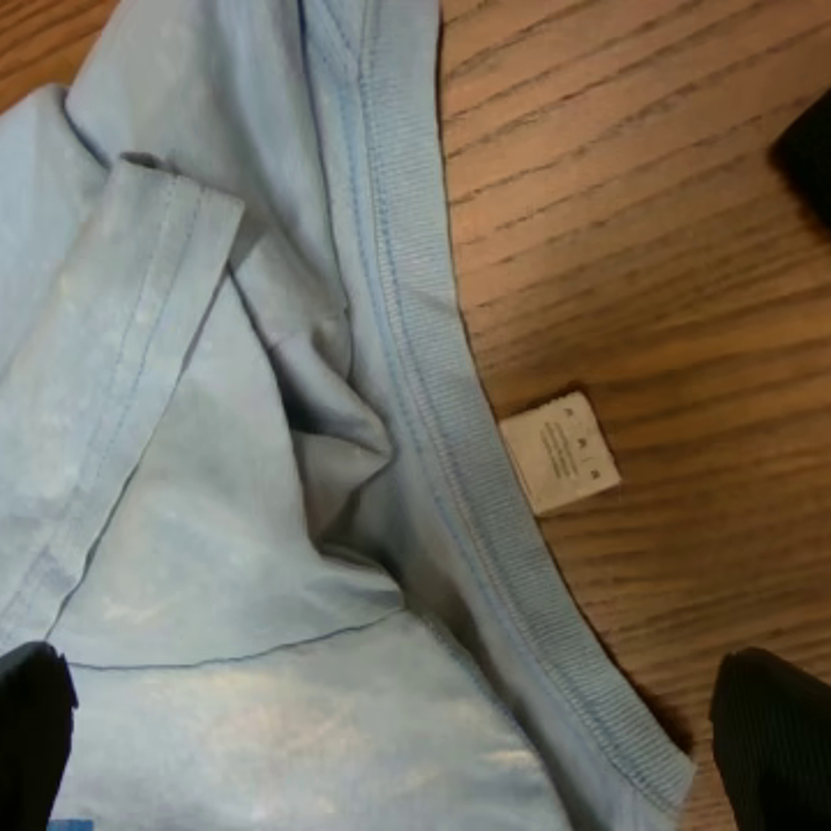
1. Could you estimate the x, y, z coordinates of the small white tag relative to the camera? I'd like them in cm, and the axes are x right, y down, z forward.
(4.2, 0.6, 19.6)
